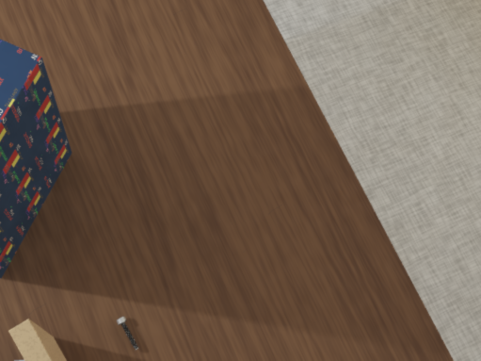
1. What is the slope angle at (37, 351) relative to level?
approximately 0 degrees
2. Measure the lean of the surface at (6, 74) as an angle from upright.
approximately 90 degrees
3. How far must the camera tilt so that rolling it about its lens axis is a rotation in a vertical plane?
approximately 69 degrees
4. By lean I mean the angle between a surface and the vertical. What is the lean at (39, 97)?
approximately 0 degrees
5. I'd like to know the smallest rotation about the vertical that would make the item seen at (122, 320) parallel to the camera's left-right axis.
approximately 59 degrees
